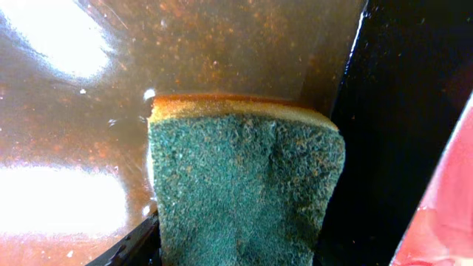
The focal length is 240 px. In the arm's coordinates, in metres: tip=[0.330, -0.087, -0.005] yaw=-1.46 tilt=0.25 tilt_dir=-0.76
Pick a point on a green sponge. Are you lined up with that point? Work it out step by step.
Green sponge: at (244, 177)
Spot straight below the gripper: (235, 218)
Error right in the picture ≈ -0.002 m
Error up in the picture ≈ 0.028 m
Picture right, in the arm's axes = (cos(yaw), sin(yaw)) = (cos(-1.46), sin(-1.46)) = (0.111, -0.994)
Picture up, in the arm's axes = (-sin(yaw), cos(yaw)) = (0.994, 0.111)
Move = error right · picture right + error up · picture up = -0.002 · (0.111, -0.994) + 0.028 · (0.994, 0.111) = (0.028, 0.005) m
Target = tip + move = (0.330, -0.087) + (0.028, 0.005) = (0.358, -0.082) m
Distance to move = √(0.028² + 0.005²) = 0.028 m
Lined up (within 0.02 m)? 0.028 ≥ 0.02, so no
